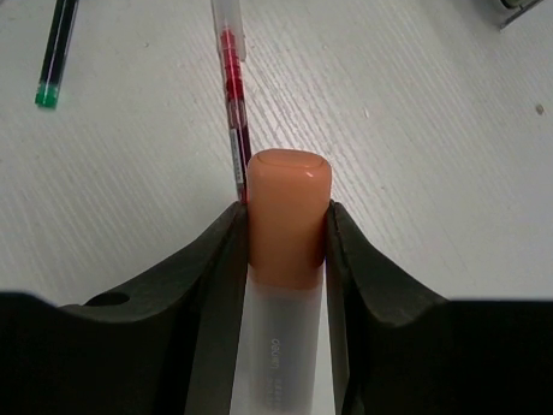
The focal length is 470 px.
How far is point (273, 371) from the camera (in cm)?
15.9
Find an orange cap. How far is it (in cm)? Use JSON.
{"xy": [286, 215], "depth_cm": 13.1}
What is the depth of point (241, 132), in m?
0.259
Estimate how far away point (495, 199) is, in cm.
28.2
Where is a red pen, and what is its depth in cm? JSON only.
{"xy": [232, 94], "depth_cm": 25.8}
